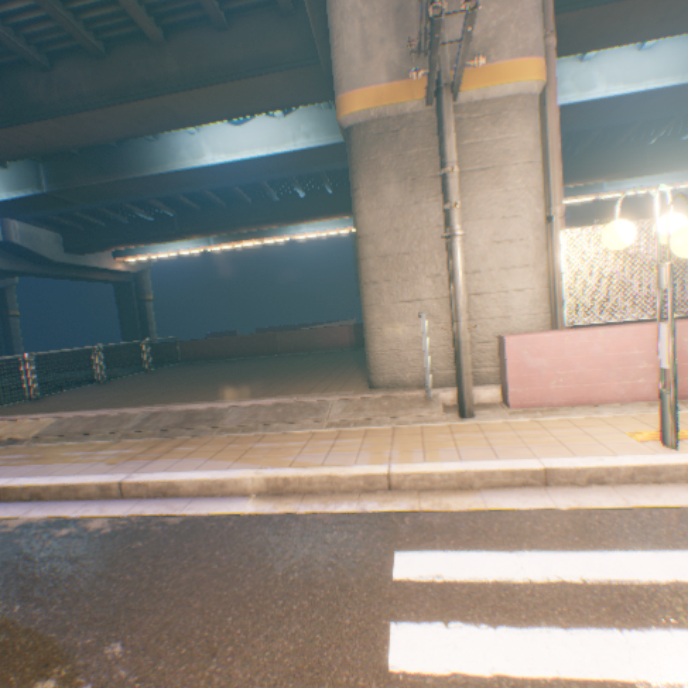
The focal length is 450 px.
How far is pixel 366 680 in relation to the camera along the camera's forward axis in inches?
82.6

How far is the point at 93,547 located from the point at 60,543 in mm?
397

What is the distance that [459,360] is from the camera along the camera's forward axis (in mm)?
5869

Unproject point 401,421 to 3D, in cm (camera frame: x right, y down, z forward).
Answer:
(76, 105, 605)

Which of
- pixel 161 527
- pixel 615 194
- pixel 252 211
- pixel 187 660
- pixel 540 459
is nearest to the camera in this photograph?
pixel 187 660

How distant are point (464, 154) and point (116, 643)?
7.52 meters

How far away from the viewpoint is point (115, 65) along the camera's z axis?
486 inches

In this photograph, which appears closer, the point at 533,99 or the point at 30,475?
the point at 30,475

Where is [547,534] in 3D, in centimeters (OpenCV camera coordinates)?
(147, 139, 330)

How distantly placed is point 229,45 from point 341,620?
44.4 ft

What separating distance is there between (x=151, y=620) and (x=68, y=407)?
309 inches

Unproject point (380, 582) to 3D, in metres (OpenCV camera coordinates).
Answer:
(0.23, 1.53, 2.86)

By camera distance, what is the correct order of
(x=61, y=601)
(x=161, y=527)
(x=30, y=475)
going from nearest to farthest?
(x=61, y=601) → (x=161, y=527) → (x=30, y=475)

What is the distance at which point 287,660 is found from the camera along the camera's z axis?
2.26 m

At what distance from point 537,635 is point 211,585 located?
78.9 inches

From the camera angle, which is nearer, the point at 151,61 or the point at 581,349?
the point at 581,349

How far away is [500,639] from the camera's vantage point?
230 centimetres

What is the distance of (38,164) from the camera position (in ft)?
61.6

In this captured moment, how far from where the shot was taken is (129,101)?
487 inches

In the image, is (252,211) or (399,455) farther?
(252,211)

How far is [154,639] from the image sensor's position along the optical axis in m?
2.48

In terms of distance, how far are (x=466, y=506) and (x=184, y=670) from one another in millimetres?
2470

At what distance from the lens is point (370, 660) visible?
222 cm
